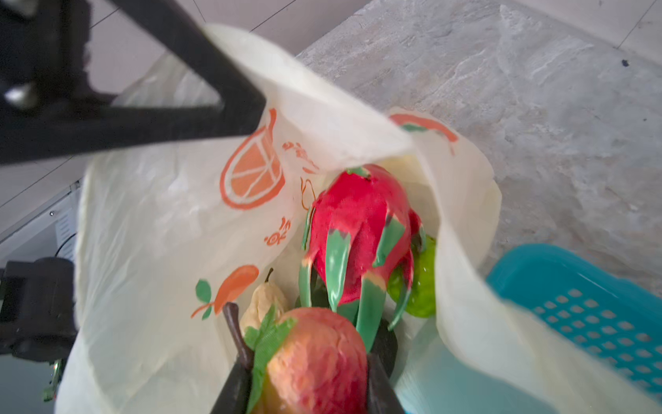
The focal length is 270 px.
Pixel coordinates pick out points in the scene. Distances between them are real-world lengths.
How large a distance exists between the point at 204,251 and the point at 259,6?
0.493 meters

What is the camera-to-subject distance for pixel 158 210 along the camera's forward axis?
0.126 m

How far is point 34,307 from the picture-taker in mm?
249

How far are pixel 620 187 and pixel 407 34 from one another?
14.41 inches

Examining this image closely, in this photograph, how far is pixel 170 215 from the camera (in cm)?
13.3

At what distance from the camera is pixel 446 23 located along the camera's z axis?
0.471 metres

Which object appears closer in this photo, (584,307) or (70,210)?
(584,307)

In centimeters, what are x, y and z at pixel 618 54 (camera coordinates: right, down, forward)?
(37.9, -18.8, 37.1)

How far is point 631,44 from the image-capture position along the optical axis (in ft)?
1.177

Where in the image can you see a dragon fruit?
(358, 211)

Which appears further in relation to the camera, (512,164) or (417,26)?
(417,26)

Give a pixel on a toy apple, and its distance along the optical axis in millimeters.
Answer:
(318, 367), 70 millimeters

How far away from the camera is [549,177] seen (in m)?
0.330

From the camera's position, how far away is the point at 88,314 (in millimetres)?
116

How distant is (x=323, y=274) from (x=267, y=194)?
93mm

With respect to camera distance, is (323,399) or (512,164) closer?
(323,399)

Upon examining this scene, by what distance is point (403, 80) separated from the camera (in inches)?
17.26

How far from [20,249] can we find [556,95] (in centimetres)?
89.9

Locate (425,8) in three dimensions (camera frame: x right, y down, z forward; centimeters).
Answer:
(17.2, -33.9, 49.8)
